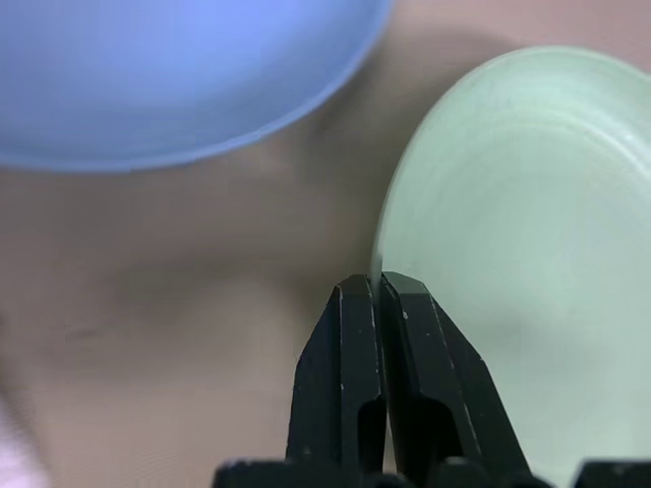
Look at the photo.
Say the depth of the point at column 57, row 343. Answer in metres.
The camera is 0.105 metres from the point at column 57, row 343.
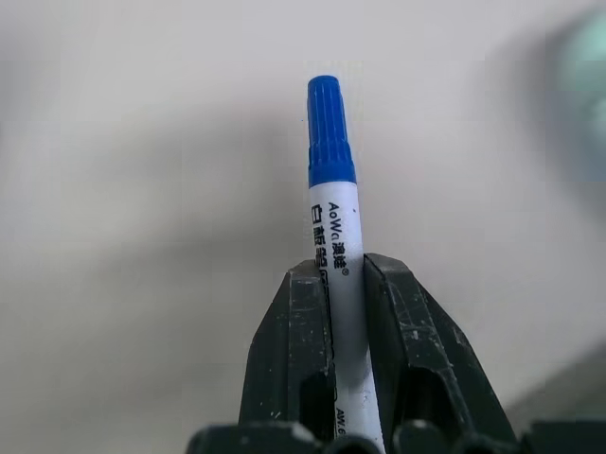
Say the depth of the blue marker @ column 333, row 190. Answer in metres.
The camera is 0.098 metres from the blue marker @ column 333, row 190.
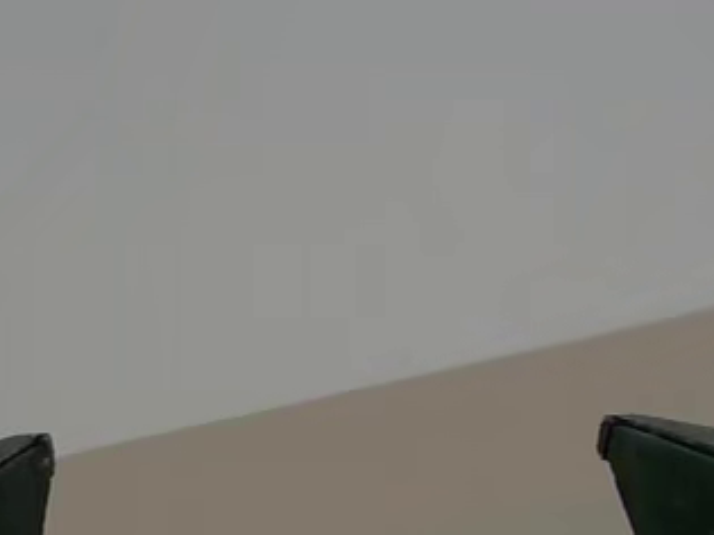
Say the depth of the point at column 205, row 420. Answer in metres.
The camera is 0.604 metres from the point at column 205, row 420.
